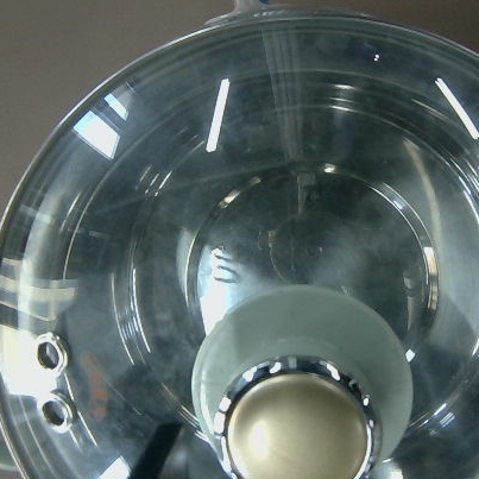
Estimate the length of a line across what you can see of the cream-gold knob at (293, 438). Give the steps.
Real span ≈ 3.6 cm
Opposite edges: (227, 438), (371, 438)
Span in the image = 371 - 227 = 144 px
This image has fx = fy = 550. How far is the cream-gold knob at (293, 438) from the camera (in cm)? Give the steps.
Depth = focal length * real span / span in the image = 550 * 3.6 / 144 = 13.8 cm
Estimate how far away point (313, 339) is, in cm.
15.1
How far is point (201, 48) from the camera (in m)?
0.191
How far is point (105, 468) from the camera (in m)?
0.220
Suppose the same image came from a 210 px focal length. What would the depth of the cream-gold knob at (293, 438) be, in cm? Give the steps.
Depth = focal length * real span / span in the image = 210 * 3.6 / 144 = 5.2 cm
